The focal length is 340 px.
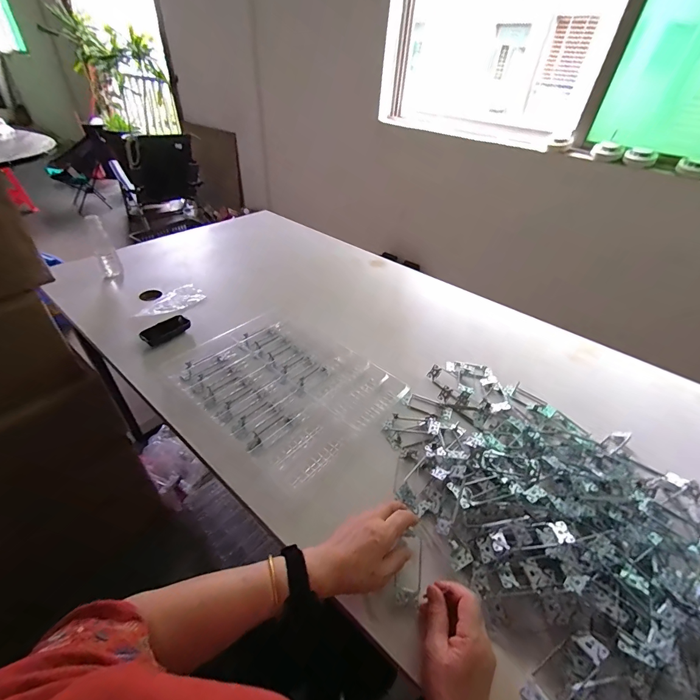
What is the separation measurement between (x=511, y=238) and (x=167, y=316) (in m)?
1.463

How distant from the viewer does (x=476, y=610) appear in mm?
389

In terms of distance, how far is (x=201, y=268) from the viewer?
111.8 centimetres

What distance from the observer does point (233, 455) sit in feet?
1.956

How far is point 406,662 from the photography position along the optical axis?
15.98 inches

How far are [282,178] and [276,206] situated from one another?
21.1 cm

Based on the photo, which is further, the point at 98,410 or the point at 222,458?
the point at 98,410

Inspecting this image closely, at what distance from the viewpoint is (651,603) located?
1.419 ft

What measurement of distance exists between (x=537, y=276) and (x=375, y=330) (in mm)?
1107

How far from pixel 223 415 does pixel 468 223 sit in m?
1.423

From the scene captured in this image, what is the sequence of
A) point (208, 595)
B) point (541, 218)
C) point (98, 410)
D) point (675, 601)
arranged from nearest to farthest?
1. point (208, 595)
2. point (675, 601)
3. point (98, 410)
4. point (541, 218)

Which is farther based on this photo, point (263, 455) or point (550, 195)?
point (550, 195)

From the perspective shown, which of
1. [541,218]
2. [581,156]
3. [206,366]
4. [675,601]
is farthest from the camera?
[541,218]

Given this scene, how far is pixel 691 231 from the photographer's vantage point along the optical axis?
1261 mm

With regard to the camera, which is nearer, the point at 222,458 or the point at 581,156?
the point at 222,458

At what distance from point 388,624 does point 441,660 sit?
82 mm

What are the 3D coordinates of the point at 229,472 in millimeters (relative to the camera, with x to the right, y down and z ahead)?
(-205, 207, 582)

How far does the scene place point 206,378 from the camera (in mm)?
721

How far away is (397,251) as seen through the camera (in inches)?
67.07

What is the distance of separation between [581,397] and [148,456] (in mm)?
1437

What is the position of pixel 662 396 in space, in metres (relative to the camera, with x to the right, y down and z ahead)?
(0.724, 0.108, 0.796)

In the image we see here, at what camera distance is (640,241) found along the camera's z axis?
4.506 ft

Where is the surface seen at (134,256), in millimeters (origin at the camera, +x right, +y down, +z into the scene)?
(-703, -304, 1119)
